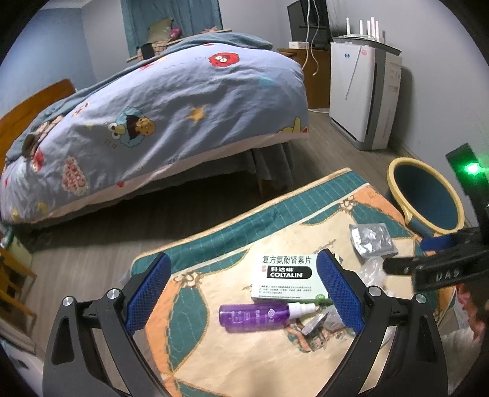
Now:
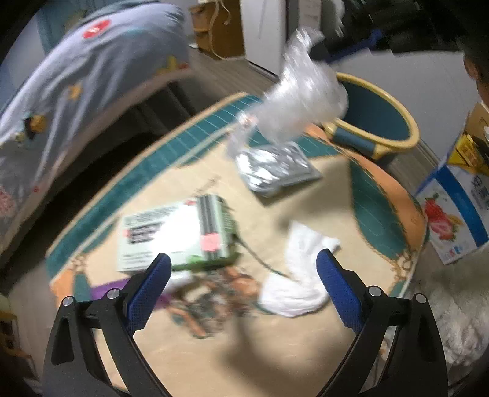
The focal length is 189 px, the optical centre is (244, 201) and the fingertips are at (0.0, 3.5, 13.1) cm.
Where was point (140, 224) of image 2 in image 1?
[278, 265]
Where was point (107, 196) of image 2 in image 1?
[236, 230]
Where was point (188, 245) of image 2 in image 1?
[317, 286]
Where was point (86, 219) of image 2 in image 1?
[208, 244]
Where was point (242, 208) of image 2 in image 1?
[349, 266]
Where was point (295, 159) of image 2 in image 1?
[385, 238]
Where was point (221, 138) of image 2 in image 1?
[335, 208]
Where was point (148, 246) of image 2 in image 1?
[285, 282]
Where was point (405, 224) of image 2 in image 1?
[440, 291]
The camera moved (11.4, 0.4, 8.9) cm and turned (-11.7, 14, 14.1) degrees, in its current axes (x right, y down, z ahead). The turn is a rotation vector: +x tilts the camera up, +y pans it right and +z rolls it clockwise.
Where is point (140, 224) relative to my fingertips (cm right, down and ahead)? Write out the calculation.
In image 1: (278, 265)
Lens distortion: too large to triangulate
Estimated depth ≈ 18.9 cm
Right of the camera ≈ -11.8 cm
Down from the camera ≈ 2.6 cm
From the fingertips = (right, down, depth) − fingertips = (-11.8, 2.6, 18.9) − (0.0, 3.5, 13.1) = (-11.8, -0.9, 5.8) cm
Between the fingers? no
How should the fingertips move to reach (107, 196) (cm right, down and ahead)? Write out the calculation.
In image 1: (236, 230)
Lens distortion: too large to triangulate
Estimated depth ≈ 22.7 cm
Right of the camera ≈ -20.5 cm
Down from the camera ≈ -0.9 cm
From the fingertips = (right, down, depth) − fingertips = (-20.5, -0.9, 22.7) − (0.0, 3.5, 13.1) = (-20.5, -4.4, 9.6) cm
Between the fingers? no
